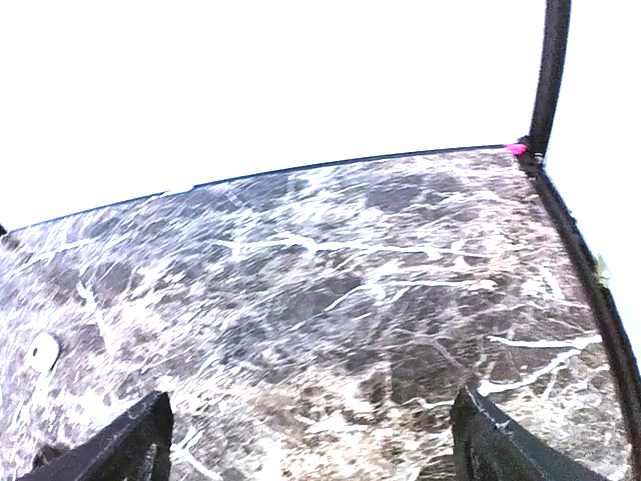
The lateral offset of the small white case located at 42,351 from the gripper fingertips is 34.9 cm left.
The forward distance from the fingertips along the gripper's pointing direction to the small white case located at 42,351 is 17.7 cm.
